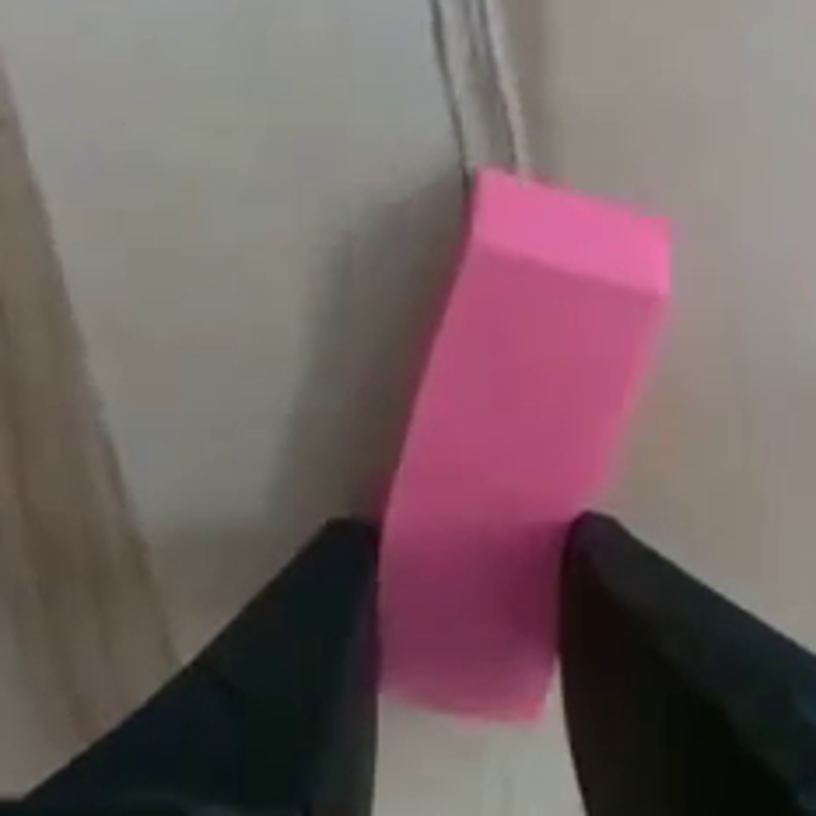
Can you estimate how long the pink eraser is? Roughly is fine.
Approx. 5 centimetres.

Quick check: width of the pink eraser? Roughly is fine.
Approx. 2 centimetres.

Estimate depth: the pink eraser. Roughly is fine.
Approx. 10 centimetres.

